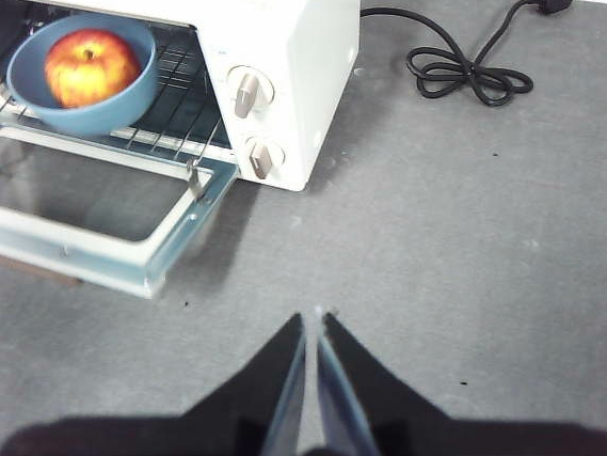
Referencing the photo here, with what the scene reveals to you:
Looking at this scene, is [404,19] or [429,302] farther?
[404,19]

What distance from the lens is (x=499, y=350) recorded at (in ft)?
1.313

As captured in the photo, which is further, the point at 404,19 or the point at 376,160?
the point at 404,19

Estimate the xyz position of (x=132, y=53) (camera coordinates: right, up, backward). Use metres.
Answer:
(-0.143, 0.146, -0.410)

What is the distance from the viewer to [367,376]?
9.3 centimetres

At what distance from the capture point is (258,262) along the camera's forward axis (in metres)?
0.458

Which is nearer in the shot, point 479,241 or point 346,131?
point 479,241

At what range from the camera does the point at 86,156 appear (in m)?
0.538

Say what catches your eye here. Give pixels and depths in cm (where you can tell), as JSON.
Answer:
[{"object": "table", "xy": [478, 244], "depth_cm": 45.2}, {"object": "oven", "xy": [285, 40], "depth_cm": 31.6}, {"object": "cord", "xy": [466, 68]}, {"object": "bowl", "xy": [104, 118], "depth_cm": 38.9}]

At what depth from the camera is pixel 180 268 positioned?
459 millimetres

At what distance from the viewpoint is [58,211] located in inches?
19.72

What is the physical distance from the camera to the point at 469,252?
44.8 cm

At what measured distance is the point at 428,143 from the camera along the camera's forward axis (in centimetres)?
51.8

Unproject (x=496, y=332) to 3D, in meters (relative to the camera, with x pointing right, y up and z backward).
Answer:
(0.165, -0.089, -0.408)

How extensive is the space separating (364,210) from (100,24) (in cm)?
28.5

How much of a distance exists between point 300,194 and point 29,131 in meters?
0.299

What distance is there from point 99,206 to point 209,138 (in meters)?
0.146

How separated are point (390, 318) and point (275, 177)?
0.548 feet
